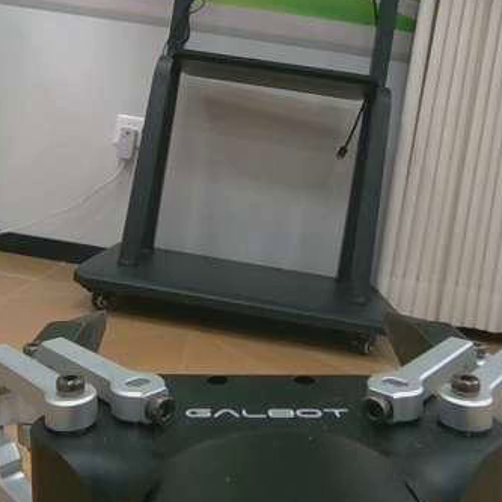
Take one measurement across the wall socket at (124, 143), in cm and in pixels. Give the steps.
Physical size: about 12.4 cm
Edges: (121, 159), (131, 116)
Size in pixels = sqrt((131 - 121)^2 + (159 - 116)^2) = 44 px
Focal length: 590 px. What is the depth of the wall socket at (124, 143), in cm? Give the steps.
Distance from the camera = focal length * physical size / size in pixels = 590 * 12.4 / 44 = 166.3 cm
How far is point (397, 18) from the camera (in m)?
1.60
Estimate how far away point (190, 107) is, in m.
1.65
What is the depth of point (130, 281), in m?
1.22
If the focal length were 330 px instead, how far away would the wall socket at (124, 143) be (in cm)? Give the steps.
Distance from the camera = focal length * physical size / size in pixels = 330 * 12.4 / 44 = 93.0 cm
